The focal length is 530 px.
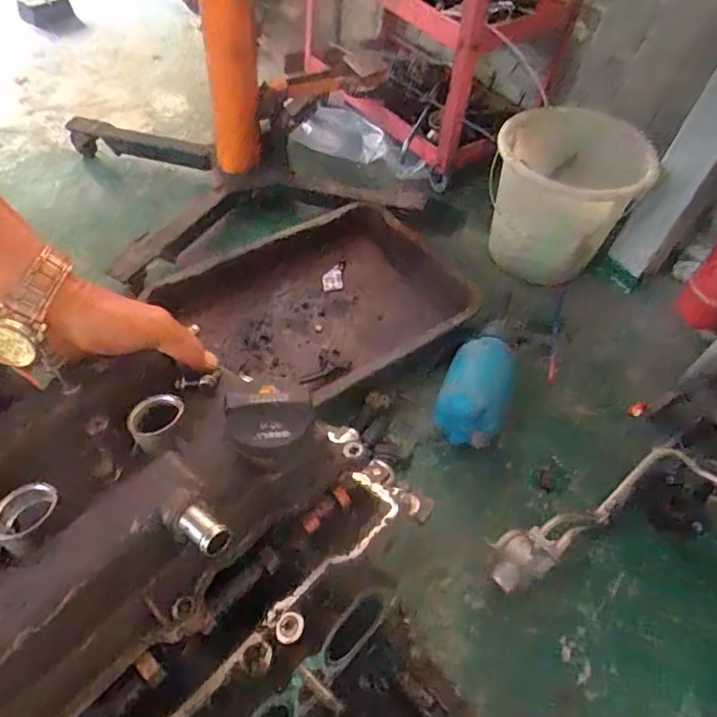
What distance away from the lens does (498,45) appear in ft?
4.246

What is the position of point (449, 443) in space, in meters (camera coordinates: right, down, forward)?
(0.171, 0.158, 0.990)

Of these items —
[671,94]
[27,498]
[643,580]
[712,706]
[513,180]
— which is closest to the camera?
[27,498]

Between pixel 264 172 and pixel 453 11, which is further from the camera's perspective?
pixel 264 172

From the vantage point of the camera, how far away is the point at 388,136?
5.026ft

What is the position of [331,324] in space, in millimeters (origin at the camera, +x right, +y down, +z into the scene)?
(-62, -79, 1214)

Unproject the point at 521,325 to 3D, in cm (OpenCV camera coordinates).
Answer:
(36.2, -7.3, 117.5)

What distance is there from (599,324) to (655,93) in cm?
57.2

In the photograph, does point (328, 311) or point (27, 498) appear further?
point (328, 311)

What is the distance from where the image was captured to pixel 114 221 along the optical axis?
1.383 meters

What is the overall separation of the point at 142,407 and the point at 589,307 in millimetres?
1180

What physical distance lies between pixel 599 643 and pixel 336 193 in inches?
42.87

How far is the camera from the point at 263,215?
4.421 feet

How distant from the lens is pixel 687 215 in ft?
4.002

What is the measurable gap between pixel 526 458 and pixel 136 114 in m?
1.492

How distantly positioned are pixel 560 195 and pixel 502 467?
570 mm

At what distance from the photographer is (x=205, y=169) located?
1.432 metres

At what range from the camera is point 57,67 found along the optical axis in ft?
5.612

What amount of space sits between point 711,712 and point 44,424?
925 mm

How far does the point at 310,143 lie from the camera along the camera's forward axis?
1.637 metres

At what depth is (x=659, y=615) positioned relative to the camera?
2.731ft

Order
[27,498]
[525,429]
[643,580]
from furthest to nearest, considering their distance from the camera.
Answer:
[525,429] → [643,580] → [27,498]

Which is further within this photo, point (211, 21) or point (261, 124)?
point (261, 124)
